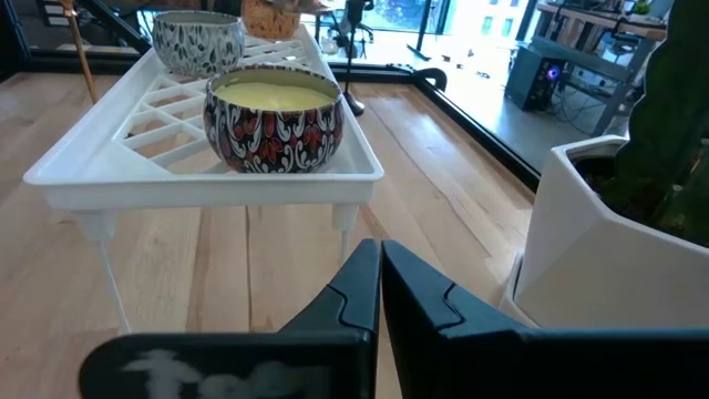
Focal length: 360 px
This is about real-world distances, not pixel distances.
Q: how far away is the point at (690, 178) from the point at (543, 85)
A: Somewhere around 363.3 centimetres.
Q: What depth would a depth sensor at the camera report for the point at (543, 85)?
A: Somewhere near 330.8 centimetres.
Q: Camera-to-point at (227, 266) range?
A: 31.0 centimetres, roughly.
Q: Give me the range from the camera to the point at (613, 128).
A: Depth: 295.5 centimetres.
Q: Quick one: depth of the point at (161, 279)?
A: The point at (161, 279) sits about 29.1 centimetres away.
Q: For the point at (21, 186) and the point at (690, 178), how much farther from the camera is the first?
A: My estimate is 17.1 centimetres.
